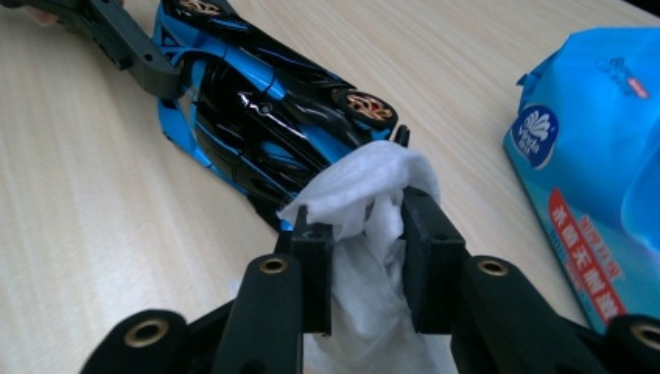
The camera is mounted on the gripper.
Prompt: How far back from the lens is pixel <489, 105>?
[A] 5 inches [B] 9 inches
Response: B

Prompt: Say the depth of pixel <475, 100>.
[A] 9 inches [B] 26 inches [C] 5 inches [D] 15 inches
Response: A

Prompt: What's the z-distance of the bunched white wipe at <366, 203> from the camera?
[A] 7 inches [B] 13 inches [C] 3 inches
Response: C

